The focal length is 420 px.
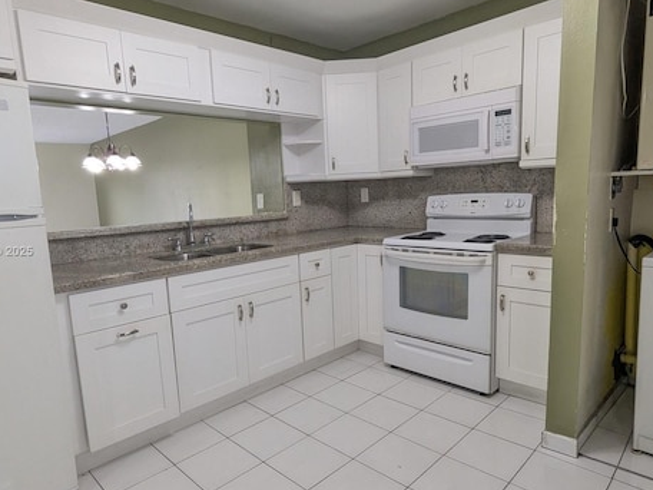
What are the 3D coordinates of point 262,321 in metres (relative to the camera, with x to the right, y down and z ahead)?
(-0.39, 0.47, 2.56)

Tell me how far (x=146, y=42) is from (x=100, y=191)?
860mm

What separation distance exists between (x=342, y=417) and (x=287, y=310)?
730 millimetres

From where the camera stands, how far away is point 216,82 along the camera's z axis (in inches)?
100

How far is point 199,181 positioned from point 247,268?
839mm

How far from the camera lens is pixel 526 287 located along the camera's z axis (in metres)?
2.35

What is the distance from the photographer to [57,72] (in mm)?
1923

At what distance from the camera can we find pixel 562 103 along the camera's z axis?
1.84m

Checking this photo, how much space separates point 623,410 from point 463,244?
1206 millimetres

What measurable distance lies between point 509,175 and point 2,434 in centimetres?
303

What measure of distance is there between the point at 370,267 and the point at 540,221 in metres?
1.14

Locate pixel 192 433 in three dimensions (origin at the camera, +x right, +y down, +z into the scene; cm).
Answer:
(-72, 100, 221)

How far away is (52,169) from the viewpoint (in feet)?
7.33

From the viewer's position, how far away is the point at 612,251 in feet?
7.15

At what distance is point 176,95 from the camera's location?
2.36 metres

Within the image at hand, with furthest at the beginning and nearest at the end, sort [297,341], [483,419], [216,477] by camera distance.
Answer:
[297,341]
[483,419]
[216,477]

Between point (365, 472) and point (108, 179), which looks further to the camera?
point (108, 179)

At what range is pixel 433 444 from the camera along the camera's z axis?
2060mm

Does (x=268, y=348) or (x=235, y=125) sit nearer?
(x=268, y=348)

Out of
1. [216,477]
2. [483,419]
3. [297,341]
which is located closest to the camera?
[216,477]

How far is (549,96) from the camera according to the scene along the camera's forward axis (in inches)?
95.6

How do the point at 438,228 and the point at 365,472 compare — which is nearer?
the point at 365,472

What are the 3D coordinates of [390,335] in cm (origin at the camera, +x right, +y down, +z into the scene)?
(43, 62, 290)
